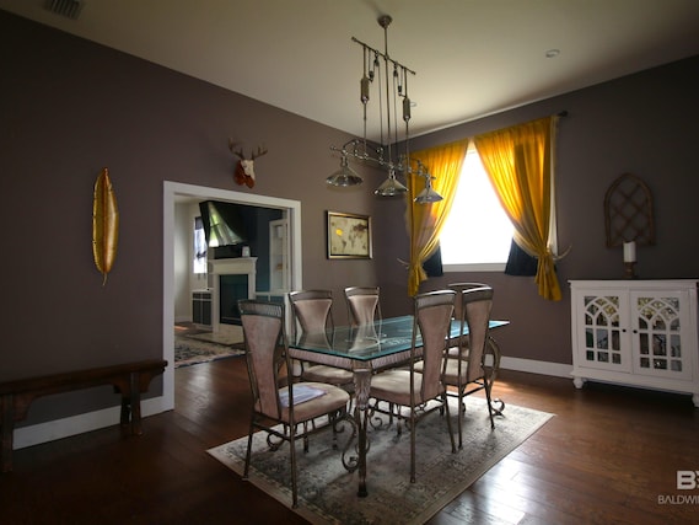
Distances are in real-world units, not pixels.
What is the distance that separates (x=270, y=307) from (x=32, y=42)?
8.78 ft

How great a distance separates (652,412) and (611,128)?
8.34 feet

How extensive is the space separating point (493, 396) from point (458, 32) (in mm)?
2996

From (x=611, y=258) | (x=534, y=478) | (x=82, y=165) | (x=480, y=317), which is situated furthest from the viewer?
(x=611, y=258)

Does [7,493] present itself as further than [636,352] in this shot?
No

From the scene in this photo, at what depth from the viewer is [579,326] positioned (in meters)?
3.46

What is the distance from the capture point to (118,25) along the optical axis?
2839mm

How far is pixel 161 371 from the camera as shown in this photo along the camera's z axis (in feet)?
9.97

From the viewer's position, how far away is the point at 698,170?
313 cm

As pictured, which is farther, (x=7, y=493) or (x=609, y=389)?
(x=609, y=389)

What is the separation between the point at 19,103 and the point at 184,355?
11.7ft

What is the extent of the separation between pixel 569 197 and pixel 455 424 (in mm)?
2597

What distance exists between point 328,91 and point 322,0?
1.30 meters

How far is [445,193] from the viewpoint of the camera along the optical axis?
15.5ft

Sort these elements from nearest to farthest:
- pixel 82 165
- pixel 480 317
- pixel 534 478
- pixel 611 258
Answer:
1. pixel 534 478
2. pixel 480 317
3. pixel 82 165
4. pixel 611 258

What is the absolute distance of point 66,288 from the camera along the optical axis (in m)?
2.87

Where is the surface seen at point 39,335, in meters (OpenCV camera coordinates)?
(-2.13, 0.50, 2.75)

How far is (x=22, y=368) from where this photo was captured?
2.68 metres

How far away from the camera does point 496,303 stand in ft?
14.2

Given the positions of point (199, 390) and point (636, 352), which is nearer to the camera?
point (636, 352)

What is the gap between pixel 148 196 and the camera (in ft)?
10.8

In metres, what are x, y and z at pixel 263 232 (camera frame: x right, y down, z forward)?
(-1.47, -0.51, 6.72)

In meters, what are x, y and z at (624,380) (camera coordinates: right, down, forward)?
(2.35, 1.01, 3.18)
